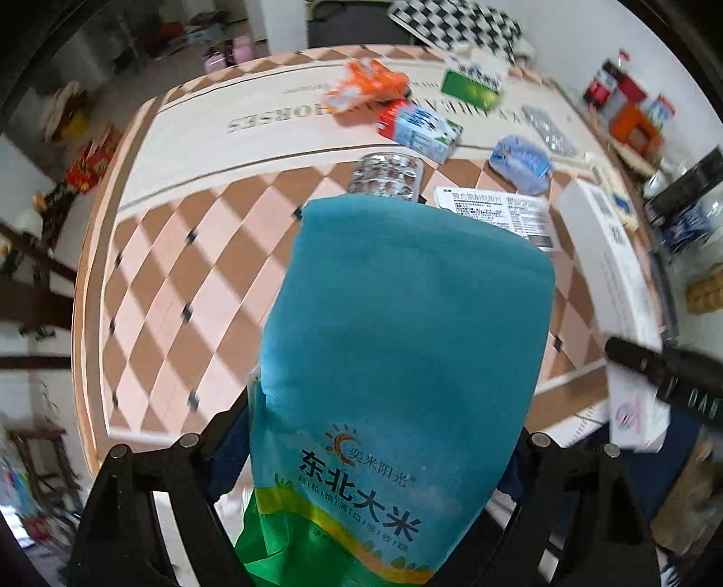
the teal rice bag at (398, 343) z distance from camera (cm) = 7.9
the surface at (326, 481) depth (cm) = 7.6
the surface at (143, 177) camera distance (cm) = 23.8
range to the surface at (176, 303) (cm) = 20.5
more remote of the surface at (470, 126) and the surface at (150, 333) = surface at (470, 126)
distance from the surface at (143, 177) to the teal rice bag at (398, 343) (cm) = 37.0
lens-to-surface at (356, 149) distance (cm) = 24.6
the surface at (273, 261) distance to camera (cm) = 21.6
